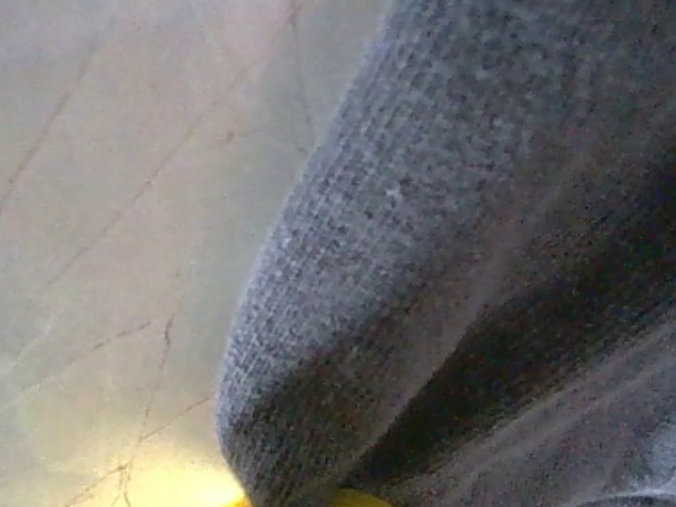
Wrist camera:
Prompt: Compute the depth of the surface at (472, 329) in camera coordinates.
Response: 0.078 m

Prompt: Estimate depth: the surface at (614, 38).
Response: 0.059 m

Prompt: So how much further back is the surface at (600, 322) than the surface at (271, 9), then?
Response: 0.034 m

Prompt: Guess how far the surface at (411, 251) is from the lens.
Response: 0.063 m

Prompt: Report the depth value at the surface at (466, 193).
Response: 0.059 m

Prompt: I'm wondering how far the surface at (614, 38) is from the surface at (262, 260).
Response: 0.035 m

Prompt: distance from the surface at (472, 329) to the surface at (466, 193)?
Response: 0.023 m

